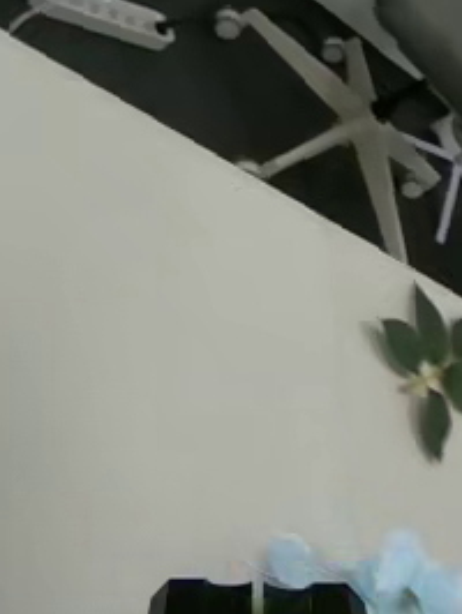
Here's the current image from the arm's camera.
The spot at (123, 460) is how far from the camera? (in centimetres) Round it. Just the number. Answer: 41
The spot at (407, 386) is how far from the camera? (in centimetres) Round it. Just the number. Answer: 58
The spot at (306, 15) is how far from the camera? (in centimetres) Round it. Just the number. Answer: 223
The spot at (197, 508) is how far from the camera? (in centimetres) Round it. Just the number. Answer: 43
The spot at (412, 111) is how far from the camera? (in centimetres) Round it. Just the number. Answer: 234
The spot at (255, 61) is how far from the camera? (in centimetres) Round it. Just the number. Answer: 198
